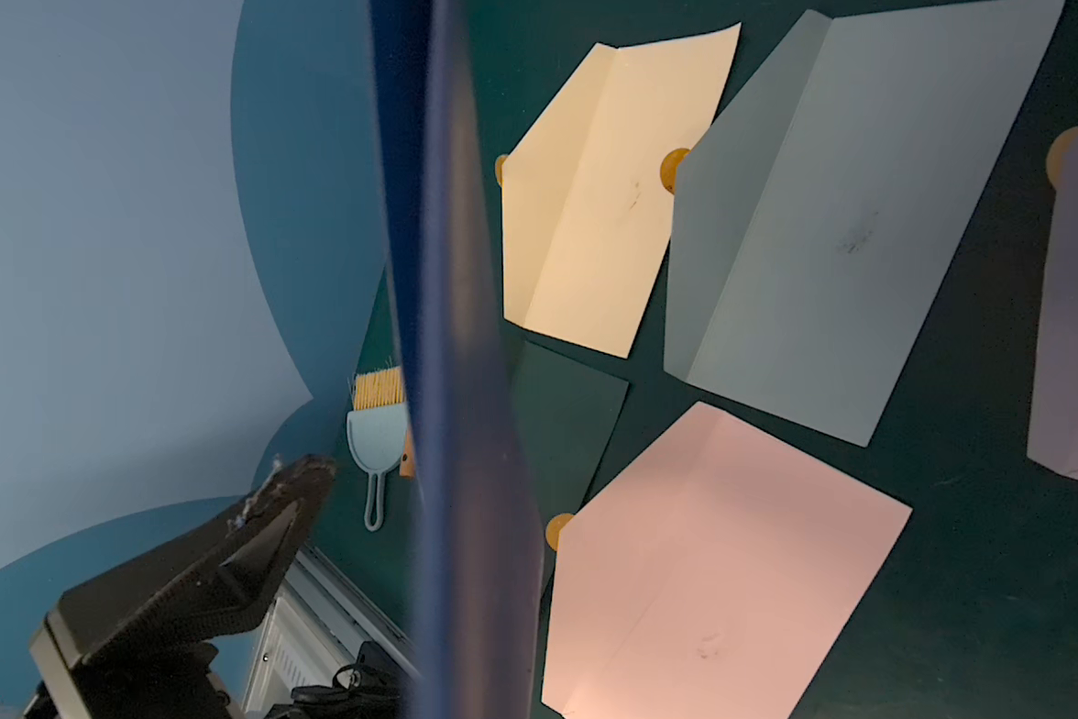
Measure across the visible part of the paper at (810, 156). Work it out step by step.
True span ~ 14.0 cm
Opposite edges: (719, 116), (966, 226)
Span in pixels = sqrt((966 - 719)**2 + (226 - 116)**2) = 270 px
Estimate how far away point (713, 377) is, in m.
0.393
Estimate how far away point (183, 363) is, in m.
0.654
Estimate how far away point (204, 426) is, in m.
0.680
